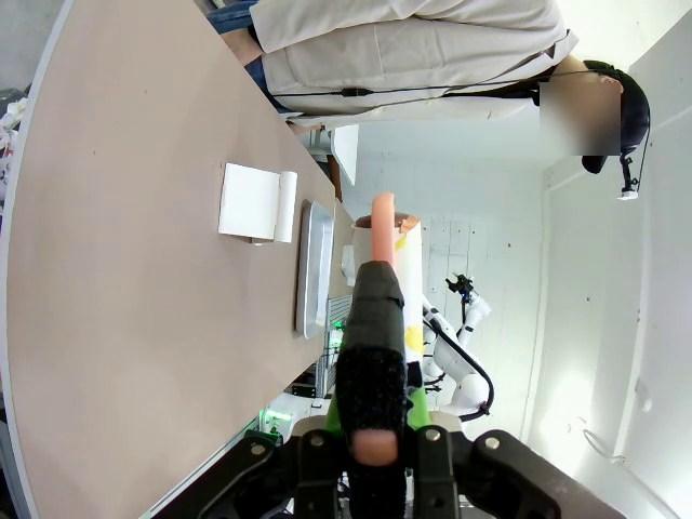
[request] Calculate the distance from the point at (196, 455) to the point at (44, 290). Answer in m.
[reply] 0.349m.
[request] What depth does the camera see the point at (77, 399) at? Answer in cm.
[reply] 26.7cm.
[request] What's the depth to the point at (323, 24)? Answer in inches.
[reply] 25.1in.
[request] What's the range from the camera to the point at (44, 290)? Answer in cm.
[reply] 23.6cm.
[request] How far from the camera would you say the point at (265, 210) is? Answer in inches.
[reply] 22.3in.
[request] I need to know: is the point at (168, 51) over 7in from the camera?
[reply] Yes.
